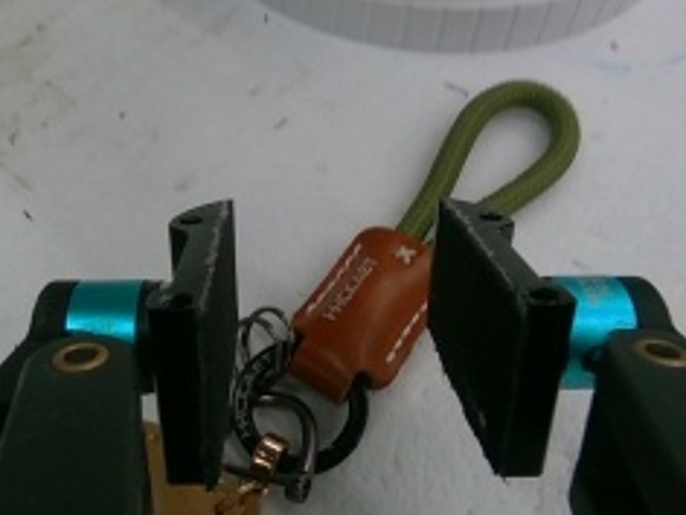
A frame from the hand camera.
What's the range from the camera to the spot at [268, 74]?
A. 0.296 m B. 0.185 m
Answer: B
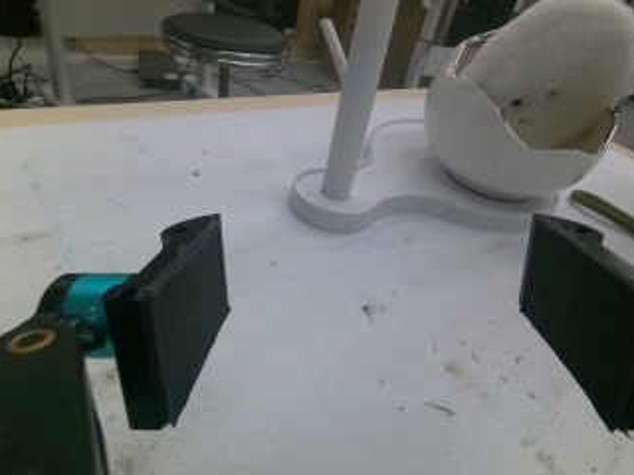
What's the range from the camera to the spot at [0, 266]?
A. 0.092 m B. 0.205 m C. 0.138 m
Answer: B
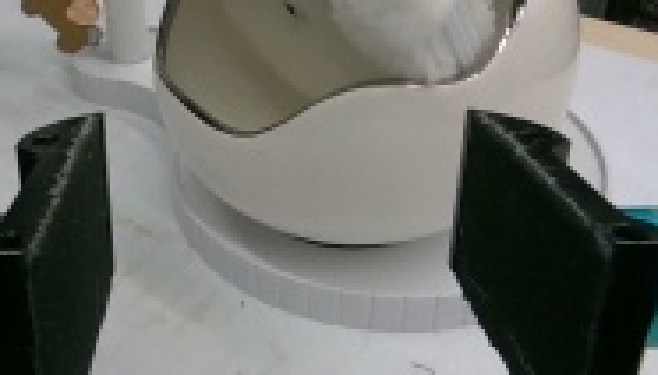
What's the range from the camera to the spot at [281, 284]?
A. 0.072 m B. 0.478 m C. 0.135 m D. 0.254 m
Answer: D
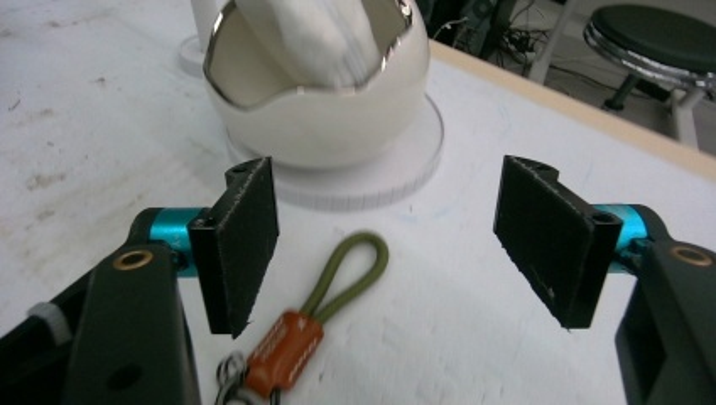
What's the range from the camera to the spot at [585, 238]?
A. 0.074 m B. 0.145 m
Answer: A
